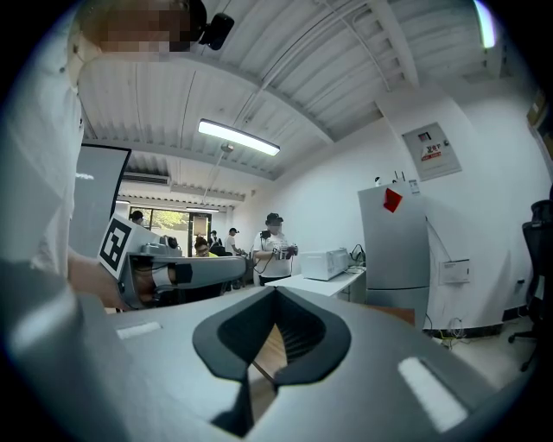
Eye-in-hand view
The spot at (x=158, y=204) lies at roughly 3.84 m from the camera.
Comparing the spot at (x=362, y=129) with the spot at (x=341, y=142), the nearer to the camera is the spot at (x=362, y=129).
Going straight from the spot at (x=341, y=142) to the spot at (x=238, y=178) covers 2.58 m.
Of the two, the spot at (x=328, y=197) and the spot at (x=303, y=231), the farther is the spot at (x=303, y=231).
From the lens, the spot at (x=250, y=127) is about 1.81 m away.
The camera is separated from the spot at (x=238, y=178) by 3.34 m.
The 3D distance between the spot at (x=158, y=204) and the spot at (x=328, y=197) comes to 5.54 m.
